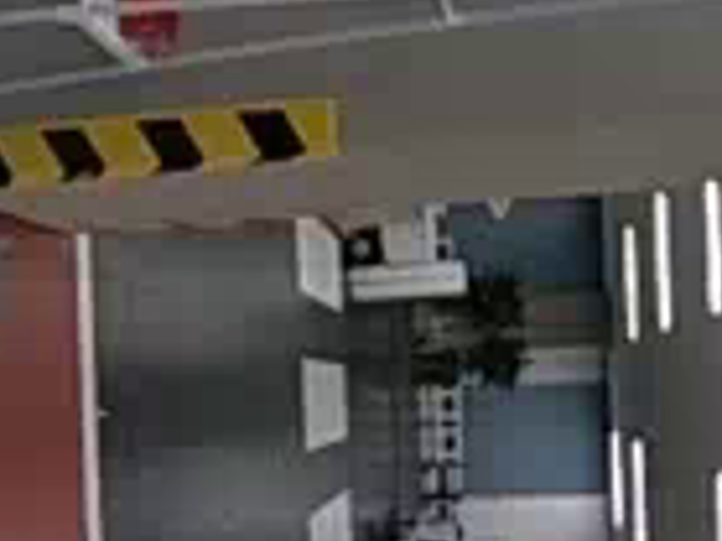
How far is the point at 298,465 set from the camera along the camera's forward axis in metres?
6.392

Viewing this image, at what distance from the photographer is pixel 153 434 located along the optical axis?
370.1 cm

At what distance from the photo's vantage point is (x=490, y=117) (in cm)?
202.2

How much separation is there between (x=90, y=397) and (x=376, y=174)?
4.045 ft

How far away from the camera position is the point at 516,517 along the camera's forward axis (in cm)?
975.9

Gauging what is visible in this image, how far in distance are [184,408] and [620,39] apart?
252.5 cm

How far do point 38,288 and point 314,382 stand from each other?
4405mm

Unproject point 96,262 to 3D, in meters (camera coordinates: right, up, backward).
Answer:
(-0.793, 0.024, -3.309)

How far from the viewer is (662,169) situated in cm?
251.5

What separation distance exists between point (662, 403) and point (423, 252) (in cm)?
217.0

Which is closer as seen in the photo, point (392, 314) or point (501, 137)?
point (501, 137)

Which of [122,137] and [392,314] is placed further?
[392,314]

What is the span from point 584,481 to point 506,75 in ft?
26.712

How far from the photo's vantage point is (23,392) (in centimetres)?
268.3

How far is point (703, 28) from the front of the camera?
1983 millimetres

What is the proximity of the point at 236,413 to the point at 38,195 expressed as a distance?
2.753 meters

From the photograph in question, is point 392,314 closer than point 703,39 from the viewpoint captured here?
No

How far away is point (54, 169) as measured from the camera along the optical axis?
83.79 inches

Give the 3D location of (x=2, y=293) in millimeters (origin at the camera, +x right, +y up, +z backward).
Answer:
(-853, -53, -2598)

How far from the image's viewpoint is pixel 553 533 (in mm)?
9703

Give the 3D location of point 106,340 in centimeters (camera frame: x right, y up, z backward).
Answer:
(-76.8, -21.0, -332.0)
